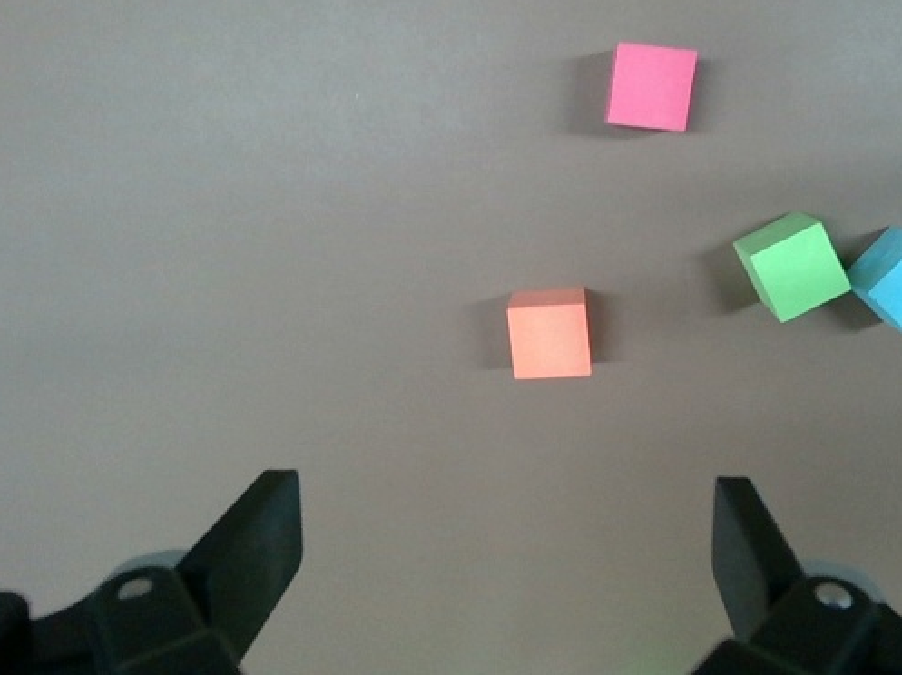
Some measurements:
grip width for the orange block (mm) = 64
